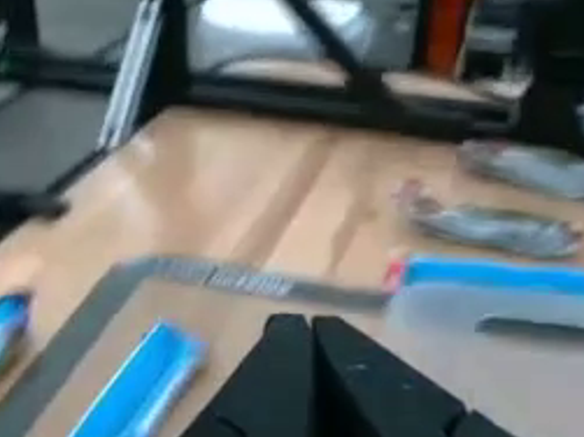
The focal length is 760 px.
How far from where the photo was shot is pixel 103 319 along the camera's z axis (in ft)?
1.467

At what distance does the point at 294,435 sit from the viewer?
0.069 meters

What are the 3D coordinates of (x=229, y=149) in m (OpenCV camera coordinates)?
(-0.058, -0.061, 0.673)

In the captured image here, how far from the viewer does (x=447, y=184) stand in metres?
0.620

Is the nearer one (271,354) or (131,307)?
(271,354)

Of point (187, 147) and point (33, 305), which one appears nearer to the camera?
point (33, 305)

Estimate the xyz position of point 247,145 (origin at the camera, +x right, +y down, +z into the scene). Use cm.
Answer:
(-4.1, -6.5, 67.9)

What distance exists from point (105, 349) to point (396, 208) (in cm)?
25.7

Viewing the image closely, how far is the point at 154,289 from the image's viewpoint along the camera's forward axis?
47.7 centimetres

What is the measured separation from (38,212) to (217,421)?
519mm

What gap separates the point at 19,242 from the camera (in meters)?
0.520

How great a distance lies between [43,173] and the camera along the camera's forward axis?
625mm

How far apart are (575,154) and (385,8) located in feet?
7.873

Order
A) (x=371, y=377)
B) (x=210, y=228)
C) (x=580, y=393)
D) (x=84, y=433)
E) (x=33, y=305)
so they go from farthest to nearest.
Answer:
(x=210, y=228) > (x=33, y=305) > (x=580, y=393) > (x=84, y=433) > (x=371, y=377)

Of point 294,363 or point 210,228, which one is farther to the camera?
point 210,228

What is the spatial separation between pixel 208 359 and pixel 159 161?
0.268 meters

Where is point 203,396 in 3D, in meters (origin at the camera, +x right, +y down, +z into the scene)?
(-0.047, 0.093, 0.392)

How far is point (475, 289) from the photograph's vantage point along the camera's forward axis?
0.469 m

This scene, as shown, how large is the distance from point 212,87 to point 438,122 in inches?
9.03

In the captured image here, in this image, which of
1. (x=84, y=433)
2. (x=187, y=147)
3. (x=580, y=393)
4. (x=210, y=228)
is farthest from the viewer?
(x=187, y=147)

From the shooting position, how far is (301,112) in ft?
2.392

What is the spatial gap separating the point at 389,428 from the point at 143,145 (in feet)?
2.051

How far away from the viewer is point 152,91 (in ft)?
2.437
